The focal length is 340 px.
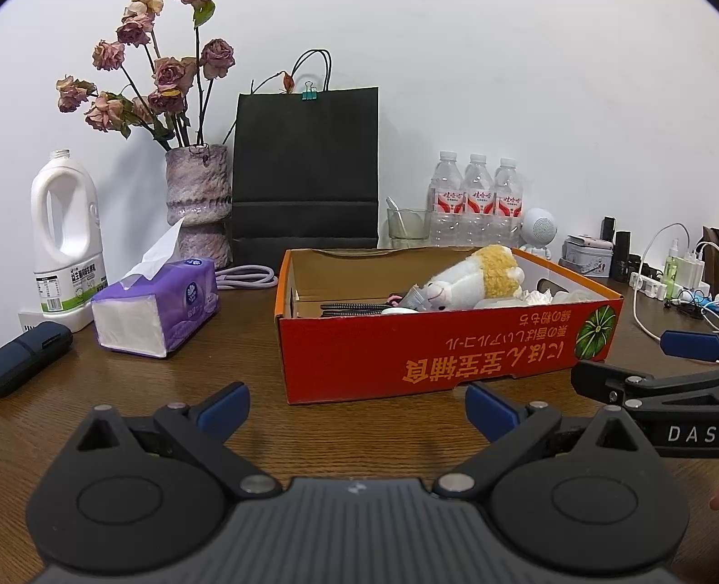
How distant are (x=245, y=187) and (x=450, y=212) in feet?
1.237

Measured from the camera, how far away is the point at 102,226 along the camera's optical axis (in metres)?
0.676

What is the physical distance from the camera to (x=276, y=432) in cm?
21.2

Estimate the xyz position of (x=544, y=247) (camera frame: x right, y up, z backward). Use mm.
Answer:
(394, 97, -646)

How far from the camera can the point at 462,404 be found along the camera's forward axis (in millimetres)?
240

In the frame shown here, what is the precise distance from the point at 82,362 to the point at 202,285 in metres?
0.170

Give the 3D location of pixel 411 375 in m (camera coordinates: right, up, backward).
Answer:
(0.039, -0.062, -0.244)

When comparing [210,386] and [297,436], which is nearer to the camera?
[297,436]

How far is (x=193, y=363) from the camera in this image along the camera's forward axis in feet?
0.955

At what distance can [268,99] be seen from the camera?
0.511 meters

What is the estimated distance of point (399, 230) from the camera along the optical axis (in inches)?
25.25

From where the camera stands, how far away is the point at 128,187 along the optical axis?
2.131 ft

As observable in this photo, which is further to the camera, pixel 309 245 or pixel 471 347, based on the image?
pixel 309 245

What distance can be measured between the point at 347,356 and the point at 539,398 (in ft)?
0.526

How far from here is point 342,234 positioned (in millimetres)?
572

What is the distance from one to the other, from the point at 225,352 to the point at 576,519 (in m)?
0.325

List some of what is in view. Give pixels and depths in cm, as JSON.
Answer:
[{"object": "plush toy", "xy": [474, 279], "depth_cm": 33.7}, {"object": "red box", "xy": [433, 356], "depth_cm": 24.1}, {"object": "black bag", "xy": [308, 174], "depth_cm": 54.5}, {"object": "wooden table", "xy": [224, 370], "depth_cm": 28.3}]

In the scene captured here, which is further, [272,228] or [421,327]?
[272,228]
